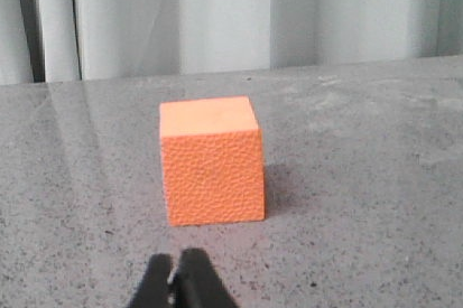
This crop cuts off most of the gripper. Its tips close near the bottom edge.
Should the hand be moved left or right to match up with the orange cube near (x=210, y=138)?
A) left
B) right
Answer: B
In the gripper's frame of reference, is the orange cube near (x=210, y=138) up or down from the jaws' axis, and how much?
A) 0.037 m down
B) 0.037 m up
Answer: A
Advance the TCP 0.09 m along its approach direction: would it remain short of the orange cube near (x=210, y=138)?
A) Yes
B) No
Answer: A
